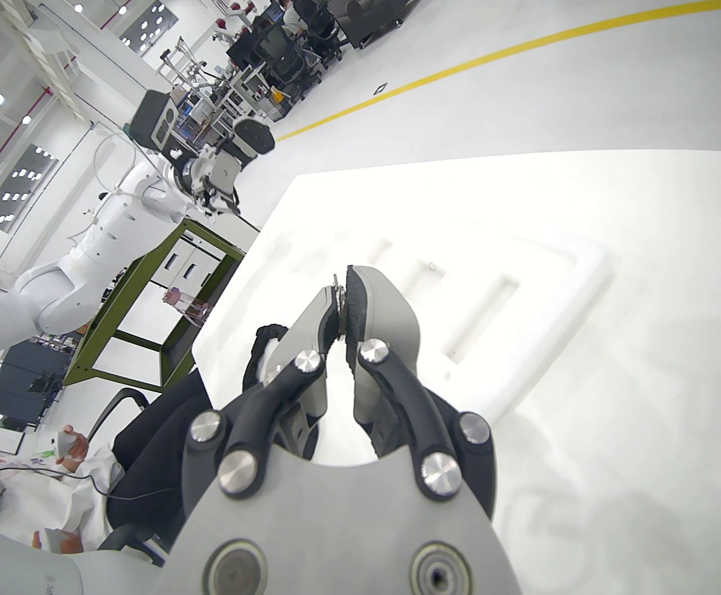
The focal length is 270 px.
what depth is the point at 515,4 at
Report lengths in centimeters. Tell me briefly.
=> 158.7 cm or so.
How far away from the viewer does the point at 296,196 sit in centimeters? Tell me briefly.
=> That's 72.6 cm.
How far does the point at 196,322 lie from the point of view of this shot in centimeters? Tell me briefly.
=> Its depth is about 119.5 cm.
